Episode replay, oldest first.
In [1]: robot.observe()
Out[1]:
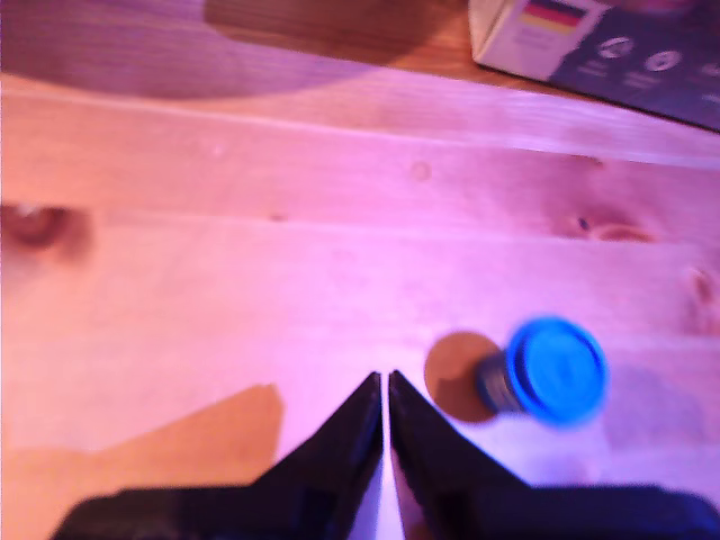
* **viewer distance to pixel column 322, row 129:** 24 centimetres
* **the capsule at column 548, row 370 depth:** 17 centimetres
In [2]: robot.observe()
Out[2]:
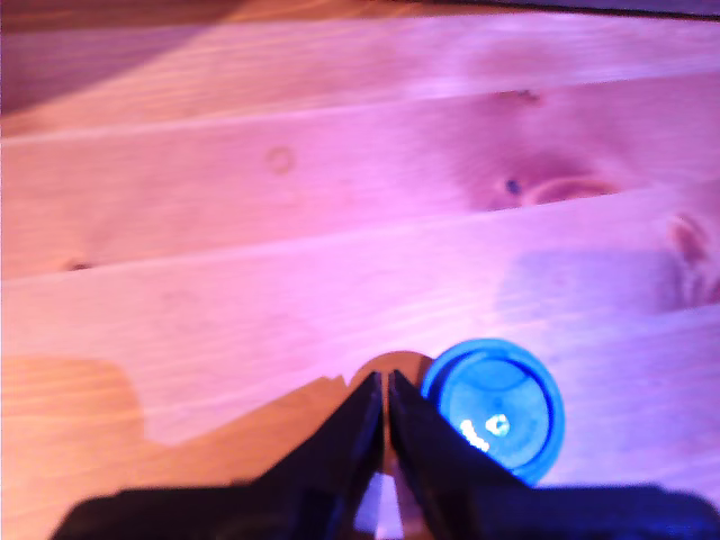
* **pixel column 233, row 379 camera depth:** 16 centimetres
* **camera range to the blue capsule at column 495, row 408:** 14 centimetres
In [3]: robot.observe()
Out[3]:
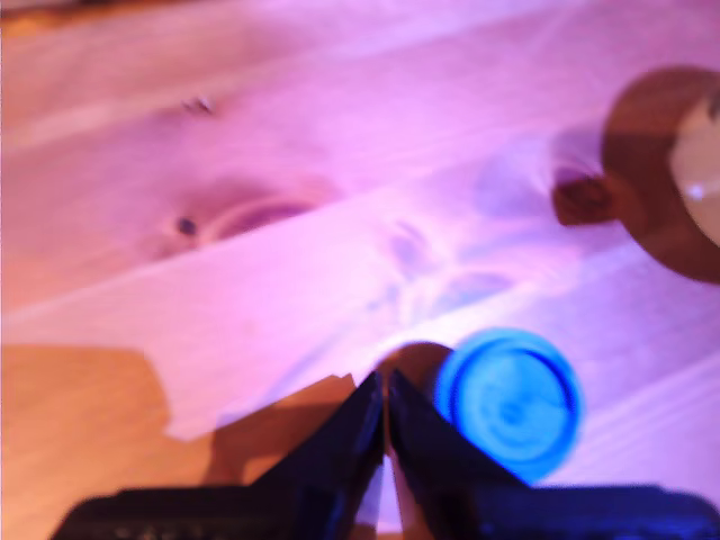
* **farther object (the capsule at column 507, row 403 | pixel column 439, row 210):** pixel column 439, row 210
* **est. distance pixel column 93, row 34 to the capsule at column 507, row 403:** 18 centimetres
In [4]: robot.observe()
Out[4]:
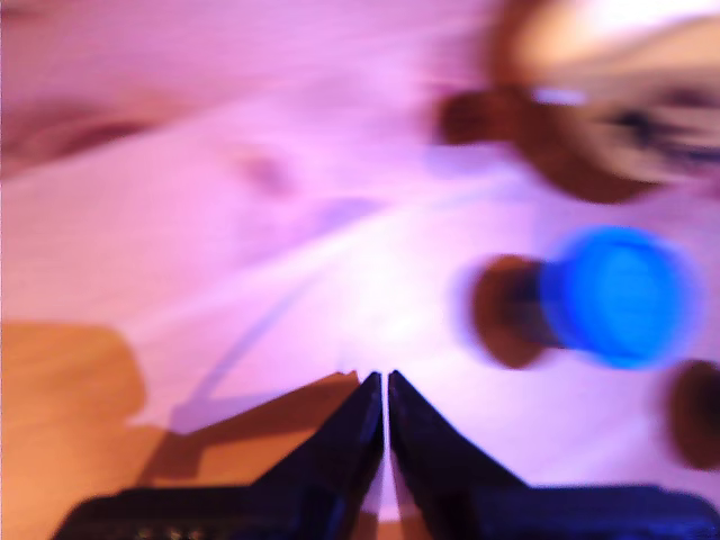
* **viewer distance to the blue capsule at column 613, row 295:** 13 centimetres
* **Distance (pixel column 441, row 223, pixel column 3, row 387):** 13 centimetres
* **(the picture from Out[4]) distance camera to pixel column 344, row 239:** 16 centimetres
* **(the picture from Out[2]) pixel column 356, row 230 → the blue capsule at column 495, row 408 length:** 8 centimetres
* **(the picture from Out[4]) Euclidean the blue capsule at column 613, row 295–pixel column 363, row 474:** 8 centimetres
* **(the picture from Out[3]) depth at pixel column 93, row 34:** 17 centimetres
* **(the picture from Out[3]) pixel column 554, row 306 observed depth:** 18 centimetres
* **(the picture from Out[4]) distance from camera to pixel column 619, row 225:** 19 centimetres
